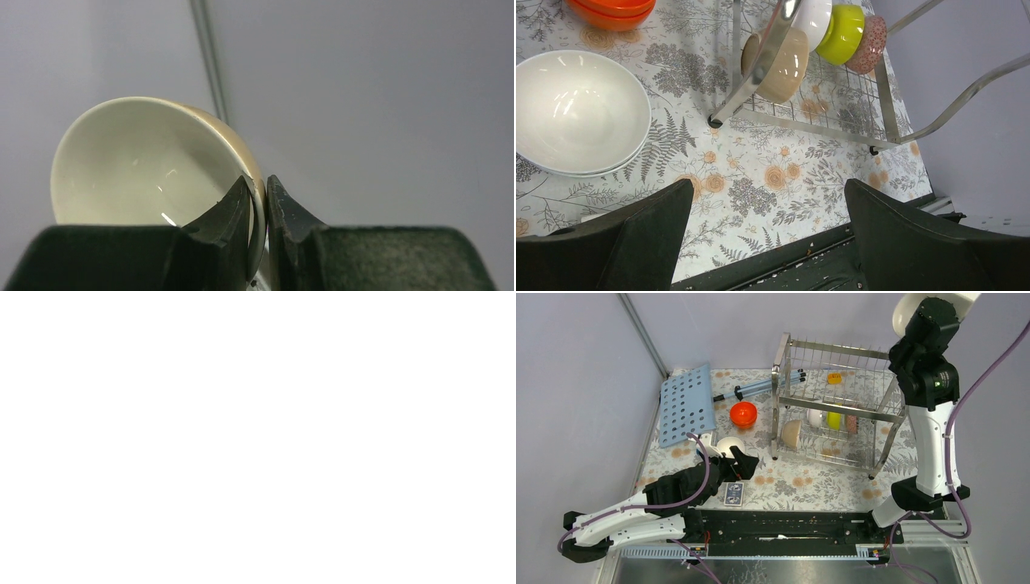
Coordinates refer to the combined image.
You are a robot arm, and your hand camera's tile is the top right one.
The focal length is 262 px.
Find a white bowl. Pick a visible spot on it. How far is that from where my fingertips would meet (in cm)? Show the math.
Where the fingertips would meet: pixel (770, 181), depth: about 14.9 cm
White bowl: pixel (576, 109), depth: about 27.5 cm
Forward = object depth - fingertip depth = 27.5 - 14.9 = 12.6 cm
Right of the fingertips: about -20.9 cm
Down from the fingertips: about -6.0 cm
Total distance = sqrt(forward^2 + right^2 + down^2) = sqrt(12.6^2 + (-20.9)^2 + (-6.0)^2) = 25.1 cm
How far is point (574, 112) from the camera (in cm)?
27.4
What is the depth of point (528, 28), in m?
0.311
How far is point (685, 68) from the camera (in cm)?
40.6
